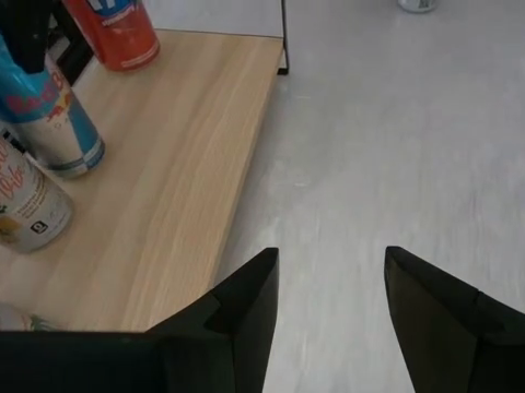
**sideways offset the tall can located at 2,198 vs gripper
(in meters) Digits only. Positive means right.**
-0.194

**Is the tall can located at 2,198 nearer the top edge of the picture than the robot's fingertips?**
yes

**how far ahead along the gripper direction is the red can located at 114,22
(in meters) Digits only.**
0.253

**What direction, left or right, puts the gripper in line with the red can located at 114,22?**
left

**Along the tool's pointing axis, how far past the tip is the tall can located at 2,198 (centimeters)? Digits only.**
10.9

